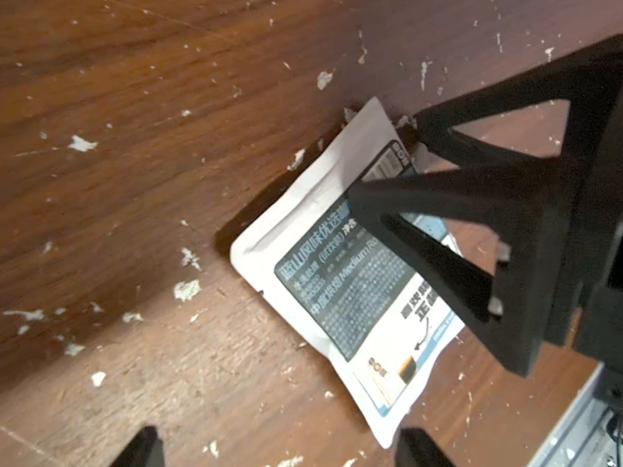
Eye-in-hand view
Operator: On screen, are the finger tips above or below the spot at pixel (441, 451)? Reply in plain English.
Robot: The finger tips appear above the spot at pixel (441, 451) in the photo.
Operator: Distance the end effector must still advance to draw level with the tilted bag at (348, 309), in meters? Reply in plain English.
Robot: Depth-wise, along the approach, the tilted bag at (348, 309) lies in front of the fingers by 0.078 meters.
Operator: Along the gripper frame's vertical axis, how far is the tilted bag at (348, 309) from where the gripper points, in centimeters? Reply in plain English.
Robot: The up/down move of the end effector in its own frame that lines it up with the tilted bag at (348, 309) is 3.0 centimeters down.
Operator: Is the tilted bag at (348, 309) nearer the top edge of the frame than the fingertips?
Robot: Yes.
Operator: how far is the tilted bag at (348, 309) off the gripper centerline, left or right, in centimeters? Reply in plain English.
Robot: The TCP must translate sideways to align with the tilted bag at (348, 309), by 3.2 centimeters to the right.
